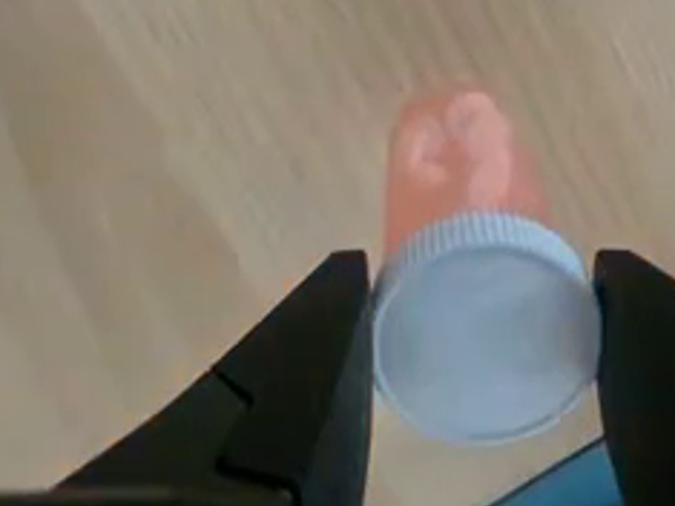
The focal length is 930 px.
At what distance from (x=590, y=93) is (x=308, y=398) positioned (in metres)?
0.128

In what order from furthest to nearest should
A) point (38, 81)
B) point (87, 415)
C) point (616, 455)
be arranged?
1. point (87, 415)
2. point (38, 81)
3. point (616, 455)

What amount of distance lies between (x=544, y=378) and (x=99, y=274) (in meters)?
0.102

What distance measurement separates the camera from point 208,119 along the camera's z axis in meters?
0.172

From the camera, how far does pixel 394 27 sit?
0.172 metres

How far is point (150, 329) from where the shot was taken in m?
0.183

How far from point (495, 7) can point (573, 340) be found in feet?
0.301

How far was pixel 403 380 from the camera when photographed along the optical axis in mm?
101

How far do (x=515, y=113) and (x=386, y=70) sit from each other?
2.8 centimetres

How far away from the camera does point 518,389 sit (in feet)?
0.335

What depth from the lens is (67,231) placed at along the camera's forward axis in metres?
0.175

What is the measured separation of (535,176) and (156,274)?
0.076 meters

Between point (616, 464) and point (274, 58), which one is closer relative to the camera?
point (616, 464)

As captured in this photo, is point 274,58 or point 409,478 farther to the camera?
point 409,478

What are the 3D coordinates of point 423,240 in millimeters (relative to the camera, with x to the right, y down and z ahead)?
(9, -2, 101)

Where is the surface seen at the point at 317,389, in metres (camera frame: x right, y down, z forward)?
(-0.001, 0.010, 0.073)

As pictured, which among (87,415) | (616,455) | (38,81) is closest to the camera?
(616,455)

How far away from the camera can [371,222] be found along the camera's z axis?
7.21 inches

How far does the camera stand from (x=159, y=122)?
17.1 centimetres

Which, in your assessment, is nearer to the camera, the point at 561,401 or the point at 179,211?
the point at 561,401

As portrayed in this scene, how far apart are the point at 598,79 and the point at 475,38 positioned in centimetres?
2.7

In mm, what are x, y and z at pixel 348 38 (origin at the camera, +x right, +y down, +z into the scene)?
(2, -40, 171)

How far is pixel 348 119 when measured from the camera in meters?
0.176
